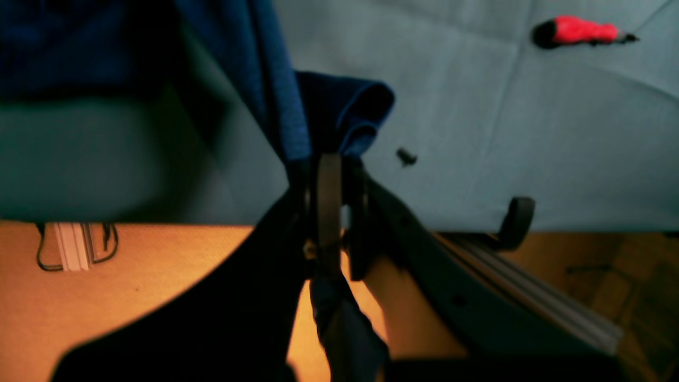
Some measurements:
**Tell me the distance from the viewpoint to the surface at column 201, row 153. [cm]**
18.9

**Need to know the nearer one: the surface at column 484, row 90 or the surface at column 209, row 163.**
surface at column 209, row 163

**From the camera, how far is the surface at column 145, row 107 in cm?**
17.0

